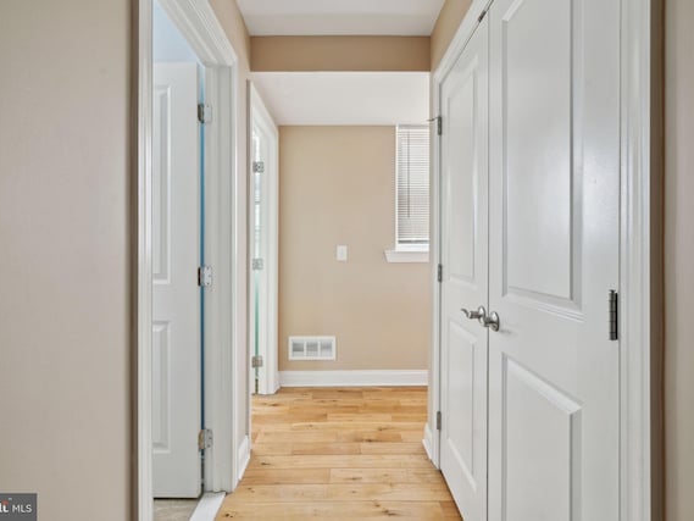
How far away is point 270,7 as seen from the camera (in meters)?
2.22

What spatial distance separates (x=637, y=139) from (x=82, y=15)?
106cm

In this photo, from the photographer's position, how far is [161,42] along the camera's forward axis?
196cm

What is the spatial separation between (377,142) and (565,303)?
2.80 meters

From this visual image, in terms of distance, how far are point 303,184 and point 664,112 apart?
301cm

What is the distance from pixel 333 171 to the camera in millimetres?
3607

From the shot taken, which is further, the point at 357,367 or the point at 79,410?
the point at 357,367

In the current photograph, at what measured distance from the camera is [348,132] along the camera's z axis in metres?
3.60

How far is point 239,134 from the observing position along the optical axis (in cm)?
222

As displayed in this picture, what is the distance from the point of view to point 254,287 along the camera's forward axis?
11.2 ft

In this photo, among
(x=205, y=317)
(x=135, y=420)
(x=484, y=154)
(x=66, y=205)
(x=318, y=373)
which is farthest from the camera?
(x=318, y=373)

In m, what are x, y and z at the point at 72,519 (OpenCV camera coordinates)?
(-0.52, 0.49, 0.85)

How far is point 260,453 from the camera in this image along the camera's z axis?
96.5 inches

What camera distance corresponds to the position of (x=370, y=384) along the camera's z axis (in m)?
3.62

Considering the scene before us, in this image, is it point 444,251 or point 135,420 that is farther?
point 444,251

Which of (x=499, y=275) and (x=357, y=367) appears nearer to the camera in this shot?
(x=499, y=275)

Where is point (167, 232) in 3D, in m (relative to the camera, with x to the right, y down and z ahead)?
(-0.78, -0.12, 1.94)

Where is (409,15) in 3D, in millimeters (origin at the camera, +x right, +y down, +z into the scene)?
(321, -1267, 2310)

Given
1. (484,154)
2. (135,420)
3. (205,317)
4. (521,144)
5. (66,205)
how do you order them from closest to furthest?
(66,205)
(135,420)
(521,144)
(484,154)
(205,317)

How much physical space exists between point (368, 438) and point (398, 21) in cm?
234

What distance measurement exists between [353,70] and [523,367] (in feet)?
6.34

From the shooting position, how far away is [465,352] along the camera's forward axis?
185cm

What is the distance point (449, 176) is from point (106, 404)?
1.68 meters
